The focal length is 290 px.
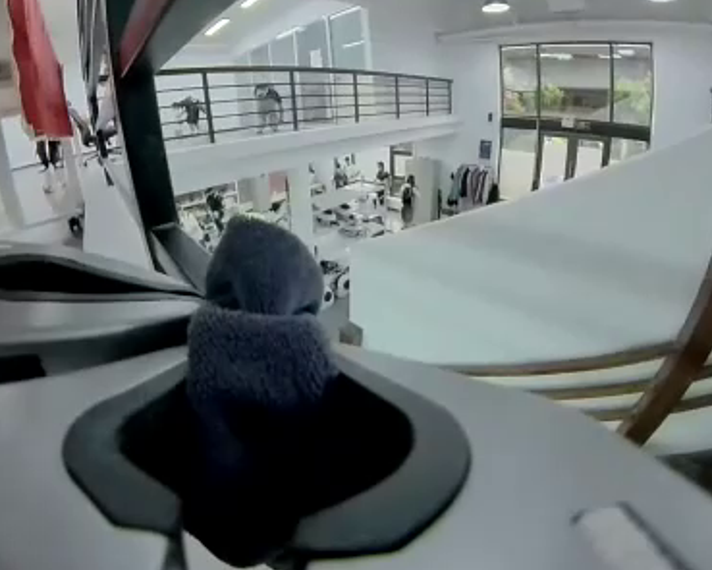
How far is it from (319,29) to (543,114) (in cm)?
537.9

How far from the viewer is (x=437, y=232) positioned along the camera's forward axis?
1.765m

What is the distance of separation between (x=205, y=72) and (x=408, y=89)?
14.319ft

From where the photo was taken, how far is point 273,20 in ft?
15.650

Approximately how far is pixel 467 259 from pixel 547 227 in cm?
47.2

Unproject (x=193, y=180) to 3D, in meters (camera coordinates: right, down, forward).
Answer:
(-1.658, -1.026, 2.550)

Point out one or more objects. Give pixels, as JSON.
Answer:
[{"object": "dark grey fleecy cloth", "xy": [259, 331]}, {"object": "bright hall", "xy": [577, 126]}]

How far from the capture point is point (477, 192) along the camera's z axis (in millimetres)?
7035

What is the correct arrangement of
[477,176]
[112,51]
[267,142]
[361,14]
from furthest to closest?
[477,176]
[361,14]
[267,142]
[112,51]

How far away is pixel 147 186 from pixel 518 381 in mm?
2018

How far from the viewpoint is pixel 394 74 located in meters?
4.468

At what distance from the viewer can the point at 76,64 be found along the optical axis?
133.13 inches

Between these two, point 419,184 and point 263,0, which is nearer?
point 263,0

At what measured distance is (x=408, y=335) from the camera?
2258 millimetres

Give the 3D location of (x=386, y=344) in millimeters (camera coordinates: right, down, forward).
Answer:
(250, 478, 2467)

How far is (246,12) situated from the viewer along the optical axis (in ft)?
13.939

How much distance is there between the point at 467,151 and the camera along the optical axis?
6.979m

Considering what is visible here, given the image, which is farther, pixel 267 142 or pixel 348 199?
pixel 348 199
